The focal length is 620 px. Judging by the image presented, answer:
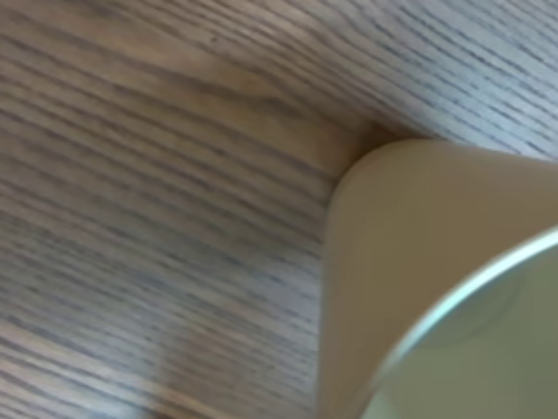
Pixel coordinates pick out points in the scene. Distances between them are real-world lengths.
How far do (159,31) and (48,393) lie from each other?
14.4cm

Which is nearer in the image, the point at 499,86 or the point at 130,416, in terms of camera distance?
the point at 499,86

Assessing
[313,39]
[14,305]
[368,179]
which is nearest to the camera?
[368,179]

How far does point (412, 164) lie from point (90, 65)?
11.8 cm

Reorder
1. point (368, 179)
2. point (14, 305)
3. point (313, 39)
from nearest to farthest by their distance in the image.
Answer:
1. point (368, 179)
2. point (313, 39)
3. point (14, 305)

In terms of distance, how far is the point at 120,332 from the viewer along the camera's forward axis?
0.25m

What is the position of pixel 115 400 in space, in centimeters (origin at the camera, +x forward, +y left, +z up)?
(25.3, 6.4, -7.6)

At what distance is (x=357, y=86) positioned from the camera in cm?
22.5

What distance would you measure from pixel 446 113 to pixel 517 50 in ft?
0.11

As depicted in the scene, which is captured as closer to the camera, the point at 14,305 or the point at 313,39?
the point at 313,39

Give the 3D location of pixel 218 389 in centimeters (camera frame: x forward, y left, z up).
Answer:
(25.1, 2.4, -7.2)

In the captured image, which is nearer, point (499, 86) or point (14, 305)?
point (499, 86)

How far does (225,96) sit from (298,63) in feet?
0.09

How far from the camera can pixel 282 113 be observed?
228mm

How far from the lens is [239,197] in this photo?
0.23 m

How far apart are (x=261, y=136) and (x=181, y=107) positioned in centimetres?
3.0

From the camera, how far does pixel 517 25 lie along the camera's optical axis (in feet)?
0.71

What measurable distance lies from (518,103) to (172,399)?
178 millimetres

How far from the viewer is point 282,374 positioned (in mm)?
249

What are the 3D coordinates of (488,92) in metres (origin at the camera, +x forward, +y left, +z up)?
(0.223, -0.078, 0.044)

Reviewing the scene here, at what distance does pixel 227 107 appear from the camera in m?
0.23

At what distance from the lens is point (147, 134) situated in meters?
0.23

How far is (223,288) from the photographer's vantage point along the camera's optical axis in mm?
242
